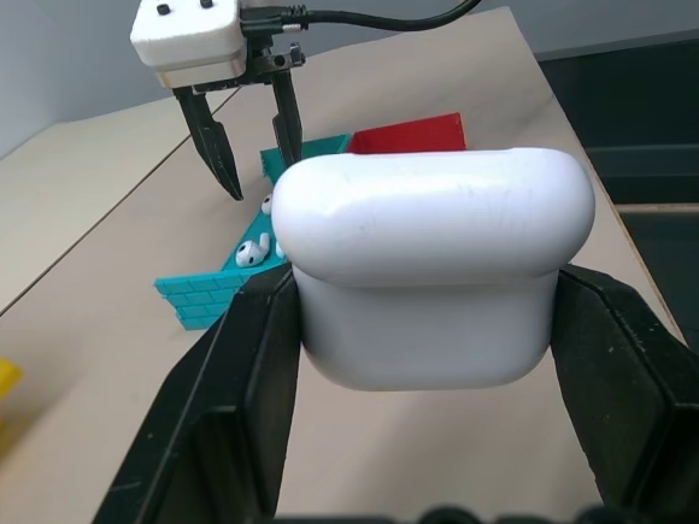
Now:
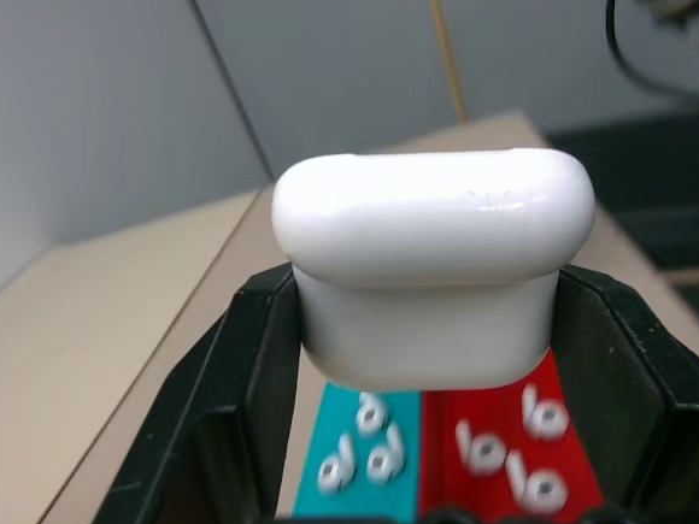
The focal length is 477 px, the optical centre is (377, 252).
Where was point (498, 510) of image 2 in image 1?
hidden
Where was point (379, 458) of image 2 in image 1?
hidden
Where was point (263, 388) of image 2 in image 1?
on the gripper
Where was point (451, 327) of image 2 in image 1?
moved
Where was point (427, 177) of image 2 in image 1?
moved
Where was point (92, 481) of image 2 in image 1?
[58, 275]
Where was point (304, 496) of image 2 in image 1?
[219, 272]
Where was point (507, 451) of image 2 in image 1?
hidden
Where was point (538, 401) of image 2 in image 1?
hidden
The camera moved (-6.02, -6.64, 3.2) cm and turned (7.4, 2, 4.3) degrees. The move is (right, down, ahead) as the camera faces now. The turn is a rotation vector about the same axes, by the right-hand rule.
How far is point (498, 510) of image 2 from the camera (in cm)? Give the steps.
Same point in image 1: hidden, so can't triangulate
Estimated depth ≈ 19.4 cm
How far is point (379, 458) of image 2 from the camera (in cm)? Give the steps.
Same point in image 1: hidden, so can't triangulate
Estimated depth ≈ 23.0 cm
